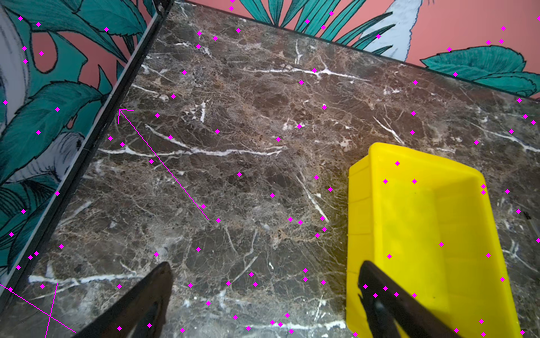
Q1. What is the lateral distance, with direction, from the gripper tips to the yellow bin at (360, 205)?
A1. 14.0 cm right

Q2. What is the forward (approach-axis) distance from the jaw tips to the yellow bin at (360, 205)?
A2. 15.4 cm

